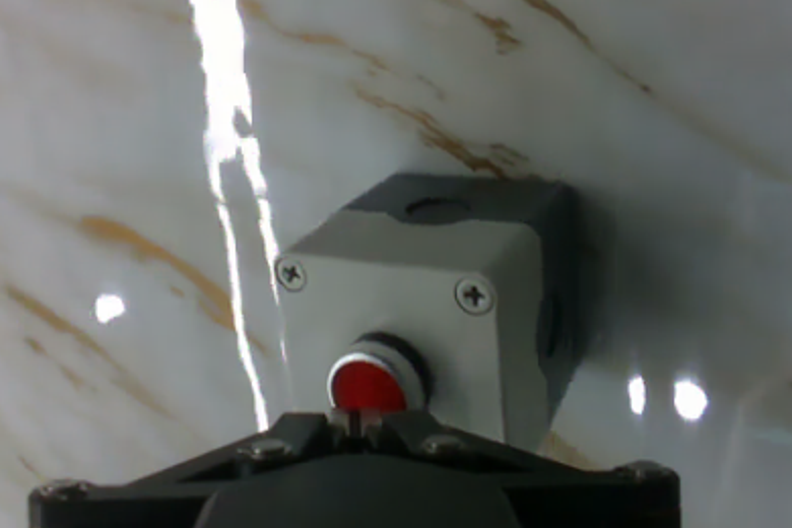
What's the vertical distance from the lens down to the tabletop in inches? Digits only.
10.6
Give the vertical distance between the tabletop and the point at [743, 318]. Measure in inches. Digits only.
0.0
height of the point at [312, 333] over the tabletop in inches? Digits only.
2.9
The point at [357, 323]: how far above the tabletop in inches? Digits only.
2.9
